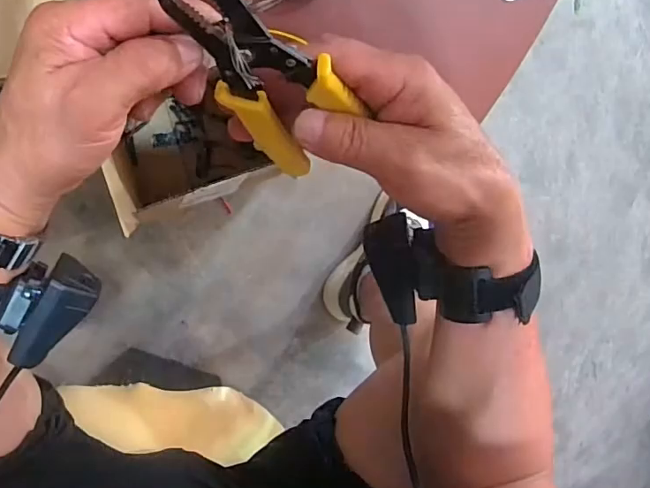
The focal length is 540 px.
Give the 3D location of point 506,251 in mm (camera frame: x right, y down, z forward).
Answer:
(102, 6, 291)

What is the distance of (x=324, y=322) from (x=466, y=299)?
23.59 inches

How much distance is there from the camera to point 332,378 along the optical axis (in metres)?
0.920

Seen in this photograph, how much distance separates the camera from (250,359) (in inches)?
34.46

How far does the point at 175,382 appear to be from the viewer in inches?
30.92

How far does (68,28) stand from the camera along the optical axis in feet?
0.629

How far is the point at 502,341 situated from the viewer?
0.307 metres

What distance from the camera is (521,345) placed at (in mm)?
308

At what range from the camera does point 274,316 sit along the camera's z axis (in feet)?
2.852

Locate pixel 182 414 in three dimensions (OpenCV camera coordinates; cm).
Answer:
(-14.9, 19.2, 57.1)

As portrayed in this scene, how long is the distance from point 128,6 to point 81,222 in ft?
1.984

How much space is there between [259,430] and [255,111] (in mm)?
462

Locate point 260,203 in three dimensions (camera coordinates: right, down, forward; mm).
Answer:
(-97, -60, 806)

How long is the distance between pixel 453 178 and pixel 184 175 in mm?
575

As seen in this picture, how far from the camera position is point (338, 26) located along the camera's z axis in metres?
0.321

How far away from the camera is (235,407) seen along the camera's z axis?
0.613m
